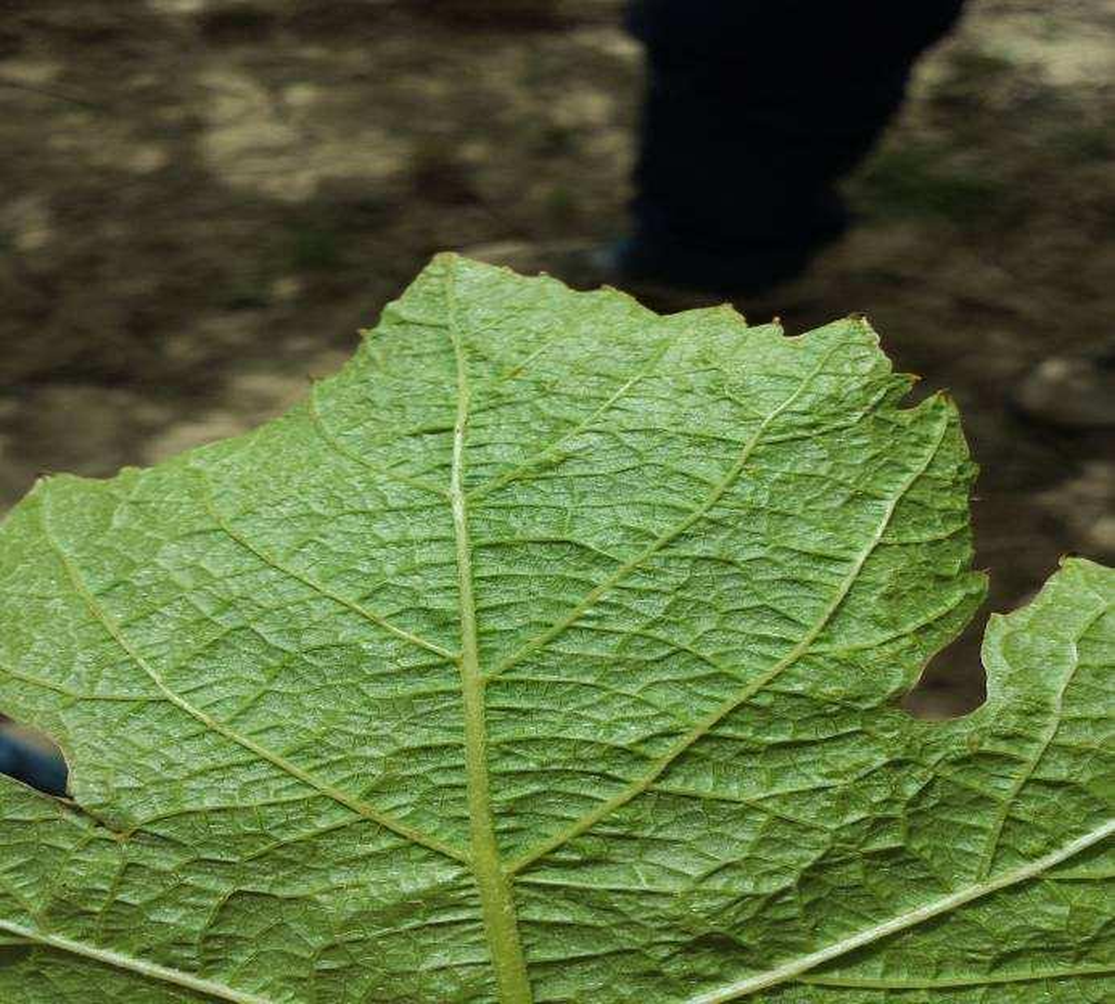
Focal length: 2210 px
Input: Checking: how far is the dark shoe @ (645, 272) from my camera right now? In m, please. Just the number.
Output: 1.66
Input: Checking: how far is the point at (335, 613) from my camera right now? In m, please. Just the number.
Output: 0.84
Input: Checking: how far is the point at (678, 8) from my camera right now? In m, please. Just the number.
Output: 1.49
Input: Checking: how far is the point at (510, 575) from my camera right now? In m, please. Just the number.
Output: 0.84
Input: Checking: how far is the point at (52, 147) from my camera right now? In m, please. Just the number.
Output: 1.76
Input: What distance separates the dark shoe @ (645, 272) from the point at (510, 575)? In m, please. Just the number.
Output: 0.85
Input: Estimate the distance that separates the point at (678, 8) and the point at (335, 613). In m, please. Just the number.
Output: 0.77
